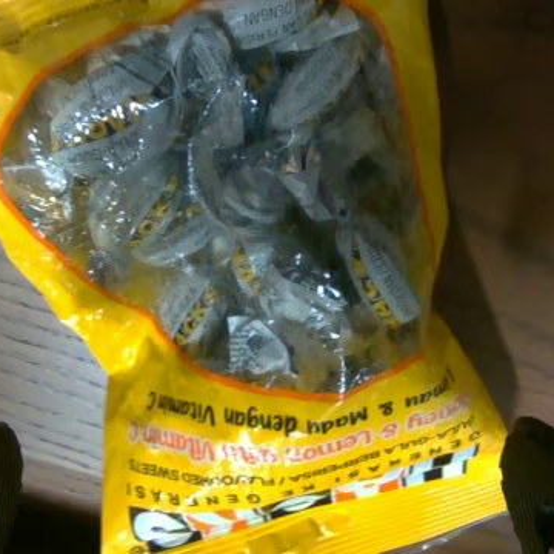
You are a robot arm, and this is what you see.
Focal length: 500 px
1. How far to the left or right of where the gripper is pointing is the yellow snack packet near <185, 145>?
0.5 in left
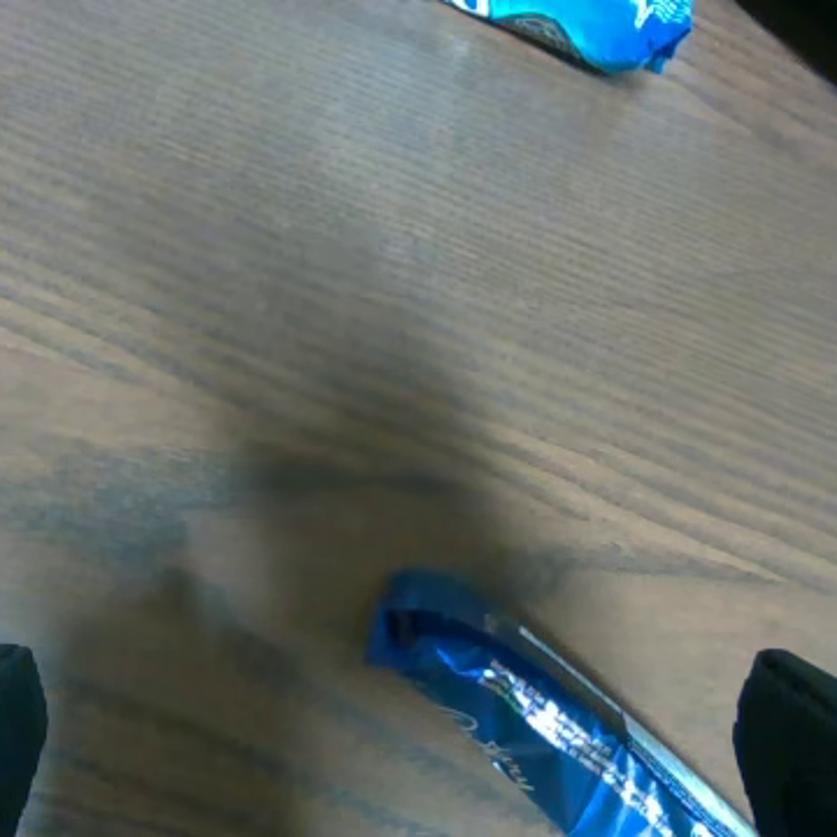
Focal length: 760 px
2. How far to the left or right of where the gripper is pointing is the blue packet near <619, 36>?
3.4 in right
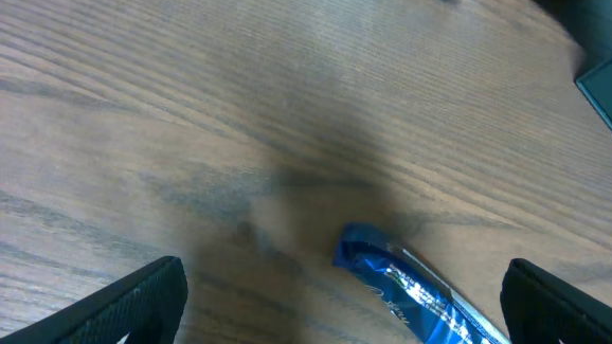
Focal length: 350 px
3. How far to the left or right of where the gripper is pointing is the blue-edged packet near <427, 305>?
1.8 in right
